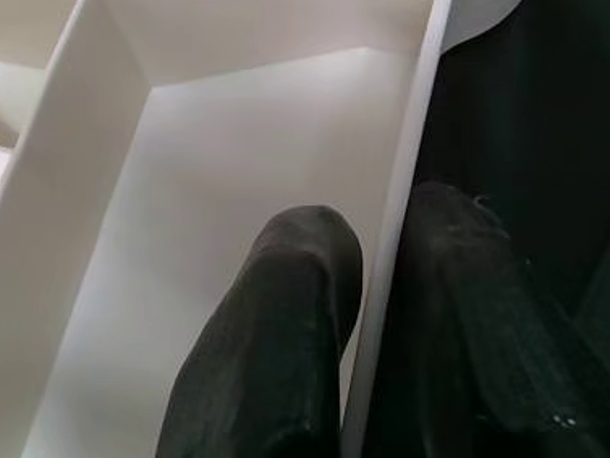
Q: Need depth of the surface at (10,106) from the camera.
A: Around 15.1 centimeters
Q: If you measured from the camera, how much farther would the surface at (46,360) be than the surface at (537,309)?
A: Around 6.5 centimeters
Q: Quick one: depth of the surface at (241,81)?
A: Around 14.9 centimeters
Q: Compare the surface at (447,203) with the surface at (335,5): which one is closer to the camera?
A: The surface at (447,203)
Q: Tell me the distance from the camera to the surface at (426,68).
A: Around 9.6 centimeters
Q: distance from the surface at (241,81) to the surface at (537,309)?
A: Around 10.1 centimeters
